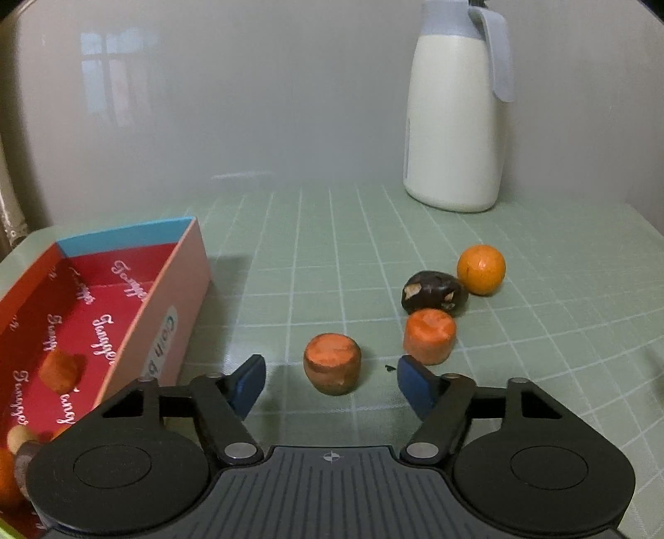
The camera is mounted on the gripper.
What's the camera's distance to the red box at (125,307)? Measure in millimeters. 215
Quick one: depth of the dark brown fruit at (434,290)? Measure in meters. 0.178
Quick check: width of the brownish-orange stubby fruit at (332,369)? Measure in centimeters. 2.9
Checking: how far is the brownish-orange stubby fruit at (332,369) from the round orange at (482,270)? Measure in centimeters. 12.9
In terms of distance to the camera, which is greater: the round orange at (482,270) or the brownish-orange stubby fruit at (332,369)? round orange
